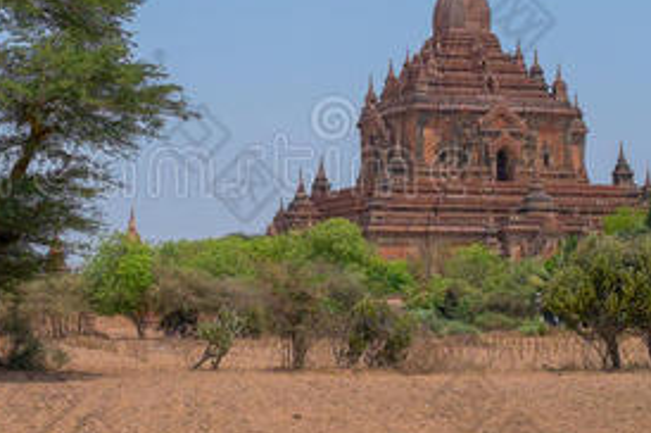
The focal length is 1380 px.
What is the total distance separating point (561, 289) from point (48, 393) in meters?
9.78

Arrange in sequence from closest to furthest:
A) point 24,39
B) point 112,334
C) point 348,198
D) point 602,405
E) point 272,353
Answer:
point 602,405 → point 24,39 → point 272,353 → point 112,334 → point 348,198

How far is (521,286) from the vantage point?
45831 millimetres

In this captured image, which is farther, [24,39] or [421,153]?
[421,153]

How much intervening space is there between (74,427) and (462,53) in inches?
2339

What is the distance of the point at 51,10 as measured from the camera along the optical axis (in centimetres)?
2064

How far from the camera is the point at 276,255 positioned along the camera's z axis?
5394 centimetres

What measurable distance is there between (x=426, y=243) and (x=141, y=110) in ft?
140

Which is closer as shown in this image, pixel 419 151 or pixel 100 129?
pixel 100 129

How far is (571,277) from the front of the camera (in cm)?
2362

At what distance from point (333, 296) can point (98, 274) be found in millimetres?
18127

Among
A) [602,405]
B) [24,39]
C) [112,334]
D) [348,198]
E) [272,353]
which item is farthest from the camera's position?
[348,198]

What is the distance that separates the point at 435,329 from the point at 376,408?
61.1ft

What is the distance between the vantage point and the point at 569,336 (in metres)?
35.4

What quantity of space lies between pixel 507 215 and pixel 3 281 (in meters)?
45.2

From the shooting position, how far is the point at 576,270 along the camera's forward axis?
23.6 m

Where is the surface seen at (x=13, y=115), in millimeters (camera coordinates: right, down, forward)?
(-4512, -1454, 19694)

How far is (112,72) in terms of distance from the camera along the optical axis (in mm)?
19111

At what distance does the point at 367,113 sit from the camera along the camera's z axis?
7139 centimetres

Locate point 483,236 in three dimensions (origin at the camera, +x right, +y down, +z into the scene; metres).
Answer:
(7.08, 0.89, 63.20)

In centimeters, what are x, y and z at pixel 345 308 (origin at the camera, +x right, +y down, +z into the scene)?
(36, 165, 2523)

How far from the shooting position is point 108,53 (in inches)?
753

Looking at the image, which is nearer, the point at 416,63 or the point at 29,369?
the point at 29,369
